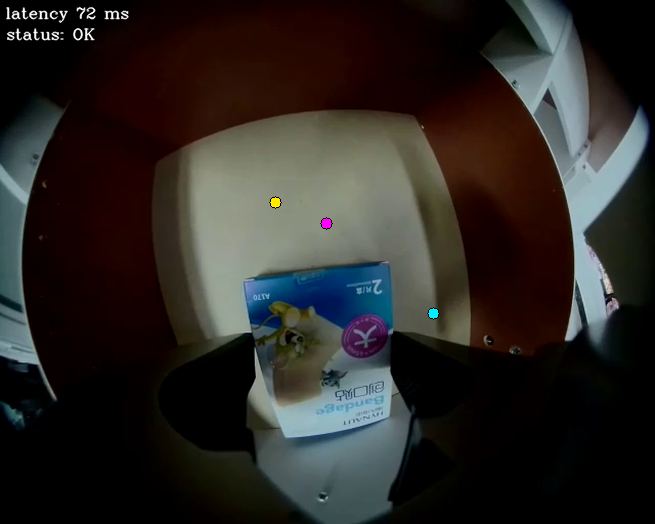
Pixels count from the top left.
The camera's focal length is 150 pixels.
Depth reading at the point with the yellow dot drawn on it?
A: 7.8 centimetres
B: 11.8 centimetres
B

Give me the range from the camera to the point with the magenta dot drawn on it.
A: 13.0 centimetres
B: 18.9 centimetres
A

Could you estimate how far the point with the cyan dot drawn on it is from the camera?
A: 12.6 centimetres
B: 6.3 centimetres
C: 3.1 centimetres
A

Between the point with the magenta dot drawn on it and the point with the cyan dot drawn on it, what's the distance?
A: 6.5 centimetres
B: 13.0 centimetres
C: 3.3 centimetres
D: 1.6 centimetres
B

